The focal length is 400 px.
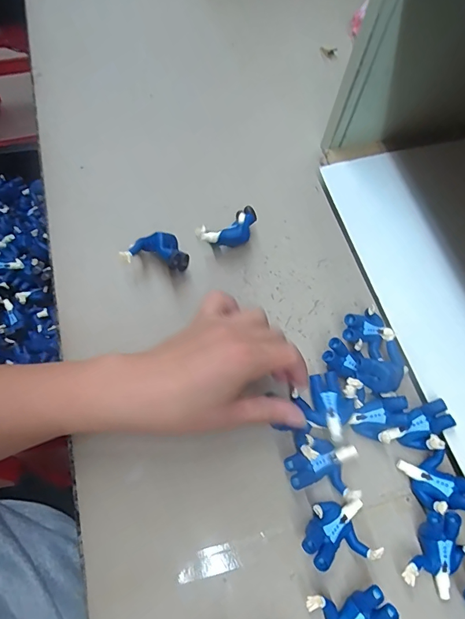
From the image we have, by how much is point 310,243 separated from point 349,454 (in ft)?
0.667

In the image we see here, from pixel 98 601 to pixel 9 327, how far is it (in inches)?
15.62

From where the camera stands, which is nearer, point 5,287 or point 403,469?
point 403,469

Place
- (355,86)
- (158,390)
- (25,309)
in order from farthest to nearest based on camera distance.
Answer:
(25,309) > (355,86) > (158,390)

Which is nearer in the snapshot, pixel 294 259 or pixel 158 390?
pixel 158 390

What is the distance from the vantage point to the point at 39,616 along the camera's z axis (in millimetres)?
285

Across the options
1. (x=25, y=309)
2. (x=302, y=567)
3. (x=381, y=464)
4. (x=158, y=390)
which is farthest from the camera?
(x=25, y=309)

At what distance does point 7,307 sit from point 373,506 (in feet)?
1.700

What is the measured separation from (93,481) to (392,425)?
237 millimetres

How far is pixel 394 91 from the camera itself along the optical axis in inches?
15.37

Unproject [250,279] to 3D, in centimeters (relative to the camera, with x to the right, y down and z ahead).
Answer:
(1.7, -2.8, 38.1)

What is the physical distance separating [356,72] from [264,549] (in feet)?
1.339

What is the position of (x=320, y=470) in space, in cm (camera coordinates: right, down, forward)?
(6.6, 12.1, 30.1)

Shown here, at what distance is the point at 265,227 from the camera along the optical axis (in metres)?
0.410

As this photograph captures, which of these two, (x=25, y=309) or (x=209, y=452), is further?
(x=25, y=309)

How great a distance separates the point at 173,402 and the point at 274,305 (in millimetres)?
151

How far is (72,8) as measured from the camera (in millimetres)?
555

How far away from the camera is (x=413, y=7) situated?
32.3 cm

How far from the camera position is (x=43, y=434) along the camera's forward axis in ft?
0.863

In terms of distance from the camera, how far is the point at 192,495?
304mm

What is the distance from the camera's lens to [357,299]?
380 millimetres

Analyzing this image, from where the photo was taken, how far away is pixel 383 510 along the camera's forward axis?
30.7 centimetres

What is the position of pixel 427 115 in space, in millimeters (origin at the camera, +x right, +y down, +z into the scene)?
(209, -209, 429)
